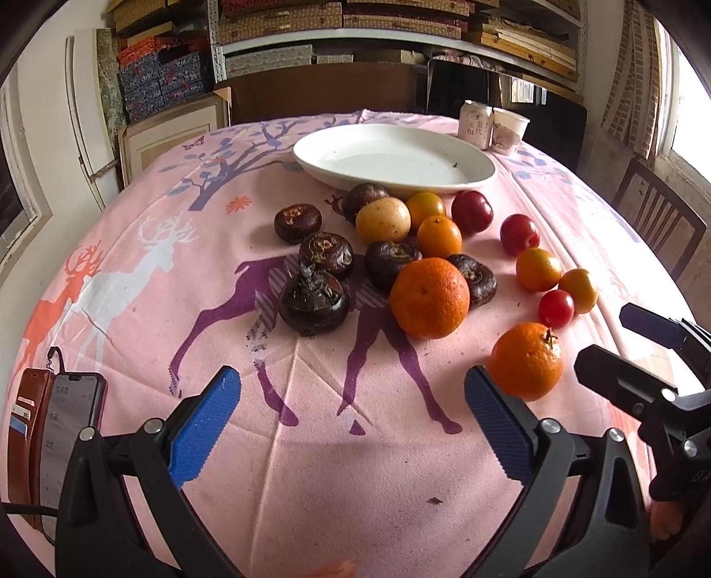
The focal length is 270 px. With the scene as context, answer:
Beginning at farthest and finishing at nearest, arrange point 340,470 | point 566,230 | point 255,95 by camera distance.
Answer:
point 255,95 → point 566,230 → point 340,470

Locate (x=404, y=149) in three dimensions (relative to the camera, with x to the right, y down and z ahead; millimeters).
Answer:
(80, -219, 372)

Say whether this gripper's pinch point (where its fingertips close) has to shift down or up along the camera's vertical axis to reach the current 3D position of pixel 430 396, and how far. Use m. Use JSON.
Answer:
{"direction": "down", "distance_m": 0.022}

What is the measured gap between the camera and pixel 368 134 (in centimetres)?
38.1

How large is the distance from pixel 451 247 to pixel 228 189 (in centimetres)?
27.3

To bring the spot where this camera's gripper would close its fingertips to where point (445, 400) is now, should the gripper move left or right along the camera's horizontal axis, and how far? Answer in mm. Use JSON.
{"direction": "right", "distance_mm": 51}

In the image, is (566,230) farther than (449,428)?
Yes

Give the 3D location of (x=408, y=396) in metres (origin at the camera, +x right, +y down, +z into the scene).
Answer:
(0.030, 0.056, 0.138)

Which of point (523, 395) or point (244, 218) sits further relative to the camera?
point (244, 218)

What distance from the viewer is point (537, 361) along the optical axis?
110 millimetres

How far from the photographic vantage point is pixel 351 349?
0.16m

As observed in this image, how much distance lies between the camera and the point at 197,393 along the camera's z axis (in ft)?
0.44

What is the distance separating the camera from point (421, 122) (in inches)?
20.37

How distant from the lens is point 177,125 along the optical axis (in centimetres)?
87.5

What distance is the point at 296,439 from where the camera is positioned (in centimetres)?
12.1

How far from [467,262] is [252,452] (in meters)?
0.18

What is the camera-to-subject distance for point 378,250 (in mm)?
187

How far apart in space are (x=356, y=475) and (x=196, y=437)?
0.08m

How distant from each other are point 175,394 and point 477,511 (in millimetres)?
178

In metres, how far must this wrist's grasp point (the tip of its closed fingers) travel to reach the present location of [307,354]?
0.04

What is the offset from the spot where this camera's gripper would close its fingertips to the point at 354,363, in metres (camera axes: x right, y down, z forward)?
(0.002, 0.005, 0.022)

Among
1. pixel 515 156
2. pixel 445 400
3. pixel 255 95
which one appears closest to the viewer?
pixel 445 400

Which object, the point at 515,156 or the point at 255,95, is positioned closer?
the point at 515,156

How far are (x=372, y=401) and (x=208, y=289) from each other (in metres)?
0.15

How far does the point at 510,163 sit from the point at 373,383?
1.450ft

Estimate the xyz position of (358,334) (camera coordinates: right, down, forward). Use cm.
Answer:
(0.4, 2.5, 16.5)

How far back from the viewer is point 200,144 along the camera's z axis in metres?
0.48
